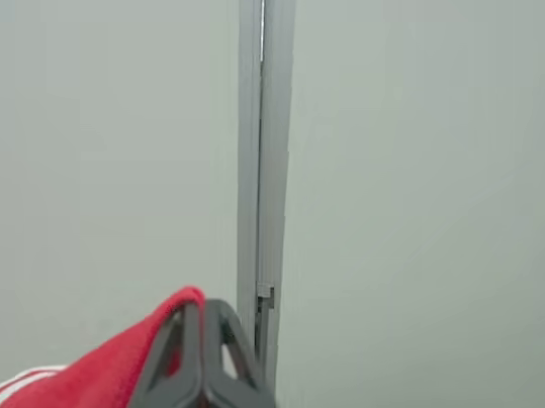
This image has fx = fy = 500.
<question>Find the distance between the post at column 260, row 95 and the camera.</question>
<answer>~69.3 cm</answer>
<question>I'd like the distance from the camera to the surface at column 536, row 300.</question>
<answer>~96.6 cm</answer>
<question>Give me the difference in range between the surface at column 508, row 86 and the surface at column 80, row 98, the first being farther.</question>
<answer>~25.4 cm</answer>
